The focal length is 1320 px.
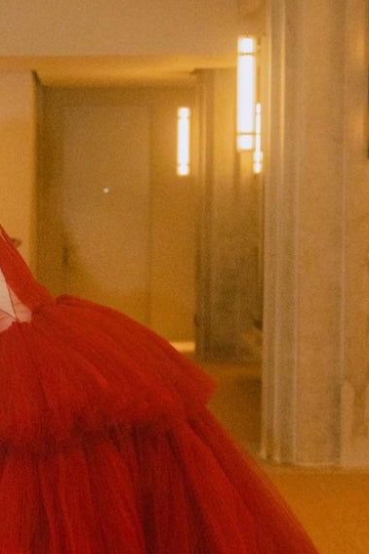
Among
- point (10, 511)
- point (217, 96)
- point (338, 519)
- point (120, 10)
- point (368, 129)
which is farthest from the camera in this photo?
point (217, 96)

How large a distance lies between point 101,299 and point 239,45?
6847 mm

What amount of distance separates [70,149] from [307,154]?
24.5 feet

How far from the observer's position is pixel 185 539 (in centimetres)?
270

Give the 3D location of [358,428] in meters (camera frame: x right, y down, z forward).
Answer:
(0.87, 0.75, 6.57)

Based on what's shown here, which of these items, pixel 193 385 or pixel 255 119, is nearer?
pixel 193 385

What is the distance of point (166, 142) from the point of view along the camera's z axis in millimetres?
13865

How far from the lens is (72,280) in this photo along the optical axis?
544 inches

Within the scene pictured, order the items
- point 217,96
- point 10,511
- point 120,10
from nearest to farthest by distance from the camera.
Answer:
point 10,511
point 120,10
point 217,96

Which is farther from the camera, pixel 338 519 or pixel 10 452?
pixel 338 519

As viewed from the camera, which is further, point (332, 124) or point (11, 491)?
point (332, 124)

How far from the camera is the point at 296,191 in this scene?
663cm

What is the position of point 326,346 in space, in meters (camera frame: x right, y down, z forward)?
(0.71, 0.35, 6.64)

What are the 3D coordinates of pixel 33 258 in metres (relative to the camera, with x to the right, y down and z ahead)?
(-1.34, -0.16, 11.73)

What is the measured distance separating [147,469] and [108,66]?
865 centimetres

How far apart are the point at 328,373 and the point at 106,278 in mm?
7375

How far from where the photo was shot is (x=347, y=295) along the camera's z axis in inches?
258

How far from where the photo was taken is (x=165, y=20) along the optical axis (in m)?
10.3

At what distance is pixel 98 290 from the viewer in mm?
13864

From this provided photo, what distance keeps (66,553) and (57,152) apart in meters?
11.4

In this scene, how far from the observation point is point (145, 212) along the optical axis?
13.8m

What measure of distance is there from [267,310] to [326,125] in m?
0.99

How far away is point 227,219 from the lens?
481 inches
